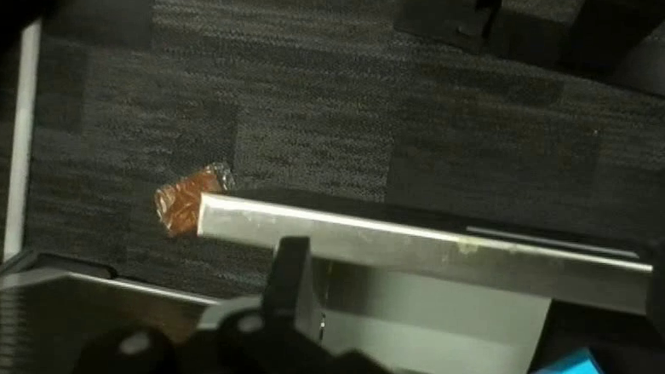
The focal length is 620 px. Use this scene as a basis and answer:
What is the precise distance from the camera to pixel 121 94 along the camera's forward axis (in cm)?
125.8

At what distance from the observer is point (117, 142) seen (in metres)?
1.26

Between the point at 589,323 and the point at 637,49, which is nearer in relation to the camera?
the point at 589,323

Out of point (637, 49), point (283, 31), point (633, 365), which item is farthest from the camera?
point (283, 31)

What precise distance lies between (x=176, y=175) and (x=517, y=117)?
25.55 inches

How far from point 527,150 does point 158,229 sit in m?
0.72

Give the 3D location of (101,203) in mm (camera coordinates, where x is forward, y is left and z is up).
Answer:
(1281, 461, -34)

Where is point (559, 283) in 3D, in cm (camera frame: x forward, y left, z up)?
(22.4, -8.4, -3.6)

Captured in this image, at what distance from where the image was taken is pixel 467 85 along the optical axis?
3.497ft

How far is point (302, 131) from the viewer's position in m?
1.15

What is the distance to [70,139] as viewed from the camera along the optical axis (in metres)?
1.29

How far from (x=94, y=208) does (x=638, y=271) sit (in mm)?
1222

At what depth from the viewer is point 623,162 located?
3.277 feet

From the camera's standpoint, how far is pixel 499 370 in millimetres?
291

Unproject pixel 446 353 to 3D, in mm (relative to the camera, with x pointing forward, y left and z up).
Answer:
(299, -56, -82)

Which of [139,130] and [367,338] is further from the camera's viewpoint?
[139,130]

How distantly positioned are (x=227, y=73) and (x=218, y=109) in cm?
6.9

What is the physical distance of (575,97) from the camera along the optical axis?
1016 mm

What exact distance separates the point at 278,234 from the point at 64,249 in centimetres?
118.5

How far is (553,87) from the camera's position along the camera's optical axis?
102.5 centimetres

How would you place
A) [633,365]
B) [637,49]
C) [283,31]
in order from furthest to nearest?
1. [283,31]
2. [637,49]
3. [633,365]

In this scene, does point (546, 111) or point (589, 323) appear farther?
point (546, 111)

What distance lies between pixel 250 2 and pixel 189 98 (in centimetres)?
21.3
